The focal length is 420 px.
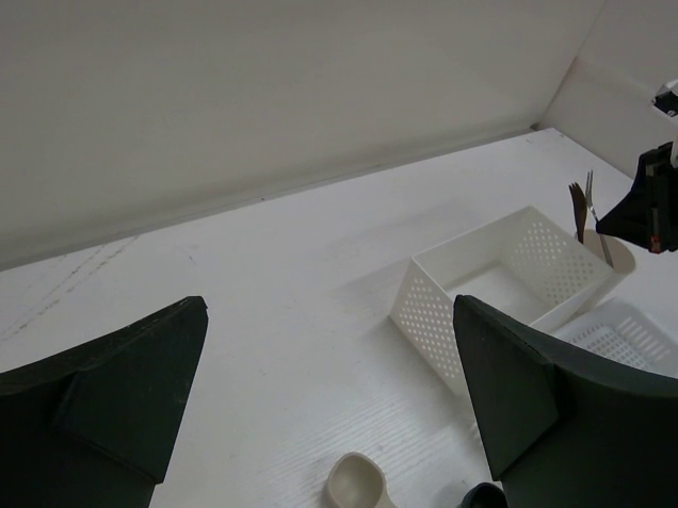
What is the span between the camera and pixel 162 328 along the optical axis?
116mm

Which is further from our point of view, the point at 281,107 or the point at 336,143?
the point at 336,143

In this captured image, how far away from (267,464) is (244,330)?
139mm

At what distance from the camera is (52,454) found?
0.239 ft

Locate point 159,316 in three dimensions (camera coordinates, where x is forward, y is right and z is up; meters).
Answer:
(0.120, -0.052, -0.018)

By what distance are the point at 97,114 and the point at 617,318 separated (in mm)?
639

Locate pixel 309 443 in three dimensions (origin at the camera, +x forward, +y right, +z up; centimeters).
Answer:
(37.4, -2.7, -17.2)

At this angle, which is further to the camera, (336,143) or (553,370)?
(336,143)

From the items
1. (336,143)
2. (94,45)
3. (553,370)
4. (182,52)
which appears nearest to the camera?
(553,370)

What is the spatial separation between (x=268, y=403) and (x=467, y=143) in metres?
0.639

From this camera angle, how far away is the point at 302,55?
0.498m

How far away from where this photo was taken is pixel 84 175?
1.505 ft

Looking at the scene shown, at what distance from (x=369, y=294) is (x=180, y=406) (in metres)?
0.384

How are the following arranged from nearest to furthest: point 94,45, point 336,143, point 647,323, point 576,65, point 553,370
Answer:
point 553,370 < point 94,45 < point 647,323 < point 336,143 < point 576,65

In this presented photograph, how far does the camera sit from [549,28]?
0.712 meters

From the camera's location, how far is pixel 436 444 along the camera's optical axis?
0.389 meters

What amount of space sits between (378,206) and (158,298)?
328mm

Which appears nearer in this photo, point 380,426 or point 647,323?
point 380,426

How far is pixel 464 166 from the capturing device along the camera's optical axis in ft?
2.399

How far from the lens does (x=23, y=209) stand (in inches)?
17.69

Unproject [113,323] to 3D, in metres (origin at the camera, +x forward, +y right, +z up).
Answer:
(0.428, -0.233, -0.072)

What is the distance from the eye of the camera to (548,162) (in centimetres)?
78.8

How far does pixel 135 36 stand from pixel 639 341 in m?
0.647
